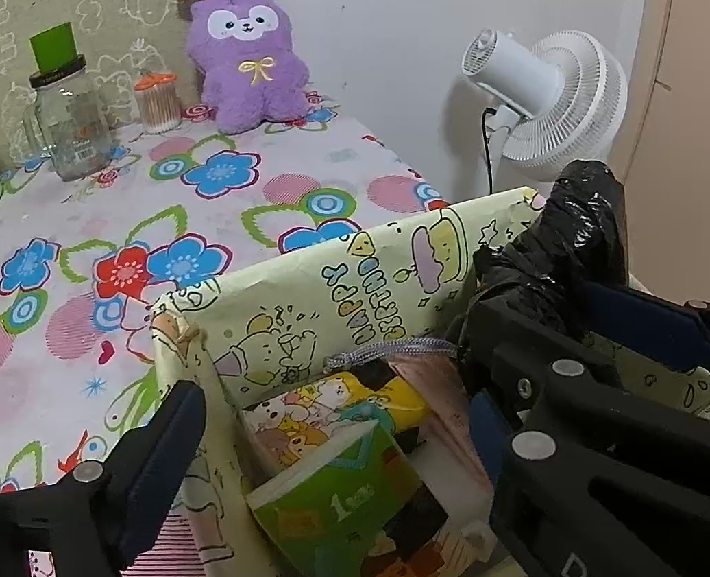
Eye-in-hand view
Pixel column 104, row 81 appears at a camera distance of 470 millimeters.
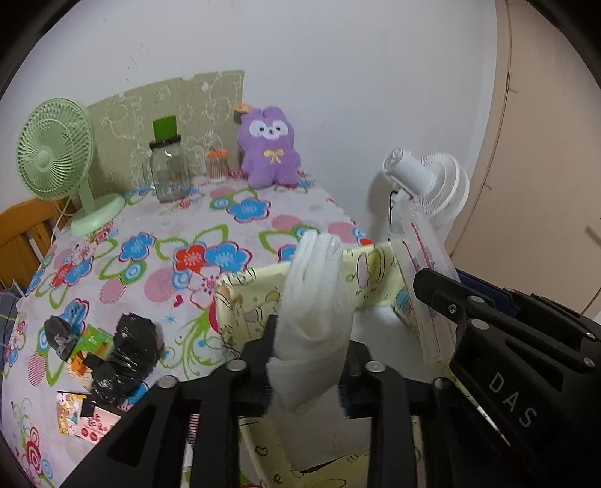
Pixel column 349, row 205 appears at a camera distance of 807 millimeters.
